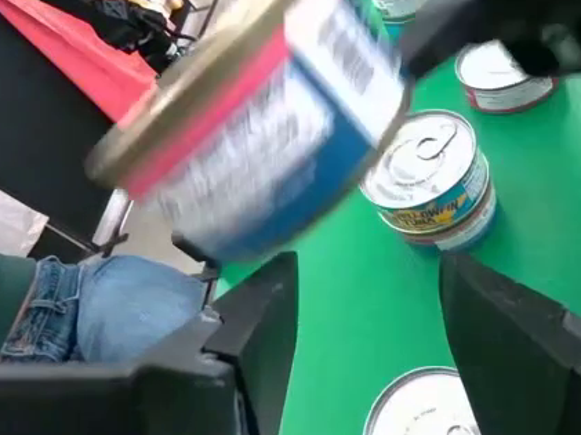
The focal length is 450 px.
In camera coordinates, the silver-lidded tin at (424, 185) has a depth of 29 cm.
Along where the gripper points, the separation between its tips and the gold-lidded tin at (261, 130) is 1 cm.
With respect to the gripper tips, the lateral displacement of the silver-lidded tin at (424, 185) is 5 cm right.
Lining up the fingers on the gold-lidded tin at (261, 130) means moving them 3 cm left and 3 cm up.
